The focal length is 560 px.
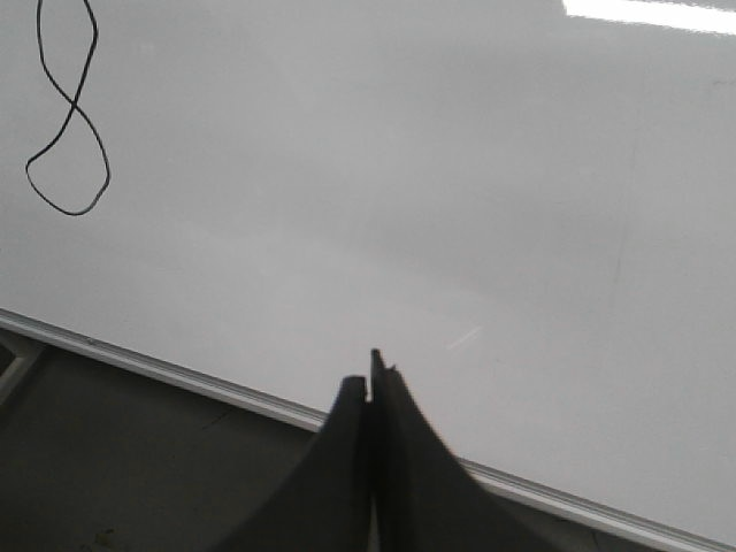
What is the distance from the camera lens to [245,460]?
1072mm

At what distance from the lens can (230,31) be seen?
326mm

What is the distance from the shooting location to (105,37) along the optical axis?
35.6cm

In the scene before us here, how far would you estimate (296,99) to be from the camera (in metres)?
0.326

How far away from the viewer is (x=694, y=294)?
0.957 feet

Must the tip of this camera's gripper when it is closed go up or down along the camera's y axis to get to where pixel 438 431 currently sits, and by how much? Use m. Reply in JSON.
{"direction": "down", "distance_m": 0.079}

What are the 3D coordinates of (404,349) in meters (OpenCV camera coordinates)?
(0.025, 0.055, 0.360)

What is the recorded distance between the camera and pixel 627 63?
265 mm

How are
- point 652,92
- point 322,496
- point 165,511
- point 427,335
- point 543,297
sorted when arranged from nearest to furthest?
point 322,496 → point 652,92 → point 543,297 → point 427,335 → point 165,511

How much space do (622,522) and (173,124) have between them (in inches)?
14.61

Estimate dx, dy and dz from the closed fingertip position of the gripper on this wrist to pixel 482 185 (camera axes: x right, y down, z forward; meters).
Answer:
(0.061, -0.074, 0.191)

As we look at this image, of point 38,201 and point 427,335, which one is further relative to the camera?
point 38,201

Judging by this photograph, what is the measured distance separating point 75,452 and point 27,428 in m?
0.128

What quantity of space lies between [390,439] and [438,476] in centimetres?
1.2

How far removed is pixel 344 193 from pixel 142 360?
0.748 ft

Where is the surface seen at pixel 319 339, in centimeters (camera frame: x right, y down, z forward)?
(-3.0, 5.2, 38.0)

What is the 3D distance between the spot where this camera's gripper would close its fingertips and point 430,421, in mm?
269

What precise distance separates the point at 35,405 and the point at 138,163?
40.29 inches

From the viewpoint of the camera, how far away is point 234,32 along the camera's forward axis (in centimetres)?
32.6

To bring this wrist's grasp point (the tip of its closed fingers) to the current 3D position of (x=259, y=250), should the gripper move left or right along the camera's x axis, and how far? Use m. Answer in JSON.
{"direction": "left", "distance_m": 0.072}

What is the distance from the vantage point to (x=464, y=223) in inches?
12.52

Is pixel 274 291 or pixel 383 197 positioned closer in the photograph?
pixel 383 197

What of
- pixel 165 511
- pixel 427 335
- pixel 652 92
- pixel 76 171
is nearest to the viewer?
pixel 652 92

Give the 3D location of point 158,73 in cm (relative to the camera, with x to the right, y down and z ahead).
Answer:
(-12.7, -11.7, 35.1)

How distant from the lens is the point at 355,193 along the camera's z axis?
33.4 cm

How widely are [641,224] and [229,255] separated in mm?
249

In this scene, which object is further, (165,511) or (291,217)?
(165,511)
